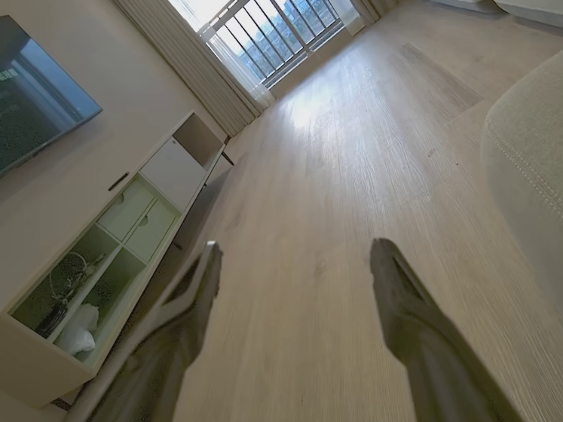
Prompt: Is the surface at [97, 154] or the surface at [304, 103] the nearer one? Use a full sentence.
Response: In the comparison between the surface at [97, 154] and the surface at [304, 103], the closer to the camera is the surface at [97, 154].

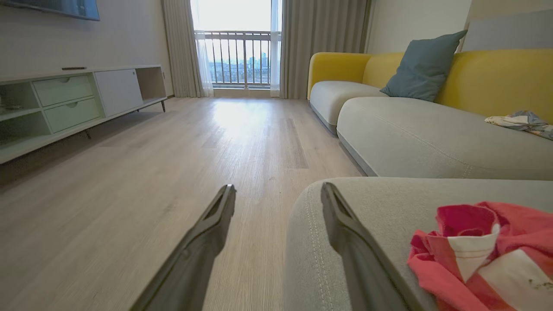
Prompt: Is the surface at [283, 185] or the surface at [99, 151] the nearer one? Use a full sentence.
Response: In the comparison between the surface at [283, 185] and the surface at [99, 151], the closer to the camera is the surface at [283, 185].

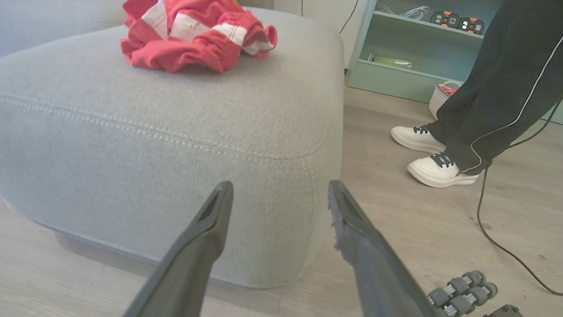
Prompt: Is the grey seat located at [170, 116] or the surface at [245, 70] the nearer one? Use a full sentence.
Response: In the comparison between the grey seat located at [170, 116] and the surface at [245, 70], the closer to the camera is the grey seat located at [170, 116].

